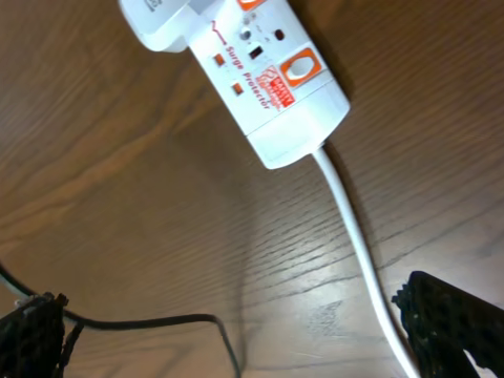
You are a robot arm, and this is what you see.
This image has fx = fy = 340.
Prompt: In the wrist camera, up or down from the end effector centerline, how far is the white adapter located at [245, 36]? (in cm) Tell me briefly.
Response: Should be 6.9 cm up.

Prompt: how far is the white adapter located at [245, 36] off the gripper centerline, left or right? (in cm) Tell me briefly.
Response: Just about 1.5 cm to the right.

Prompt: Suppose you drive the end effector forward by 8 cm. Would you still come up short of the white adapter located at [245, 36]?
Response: yep

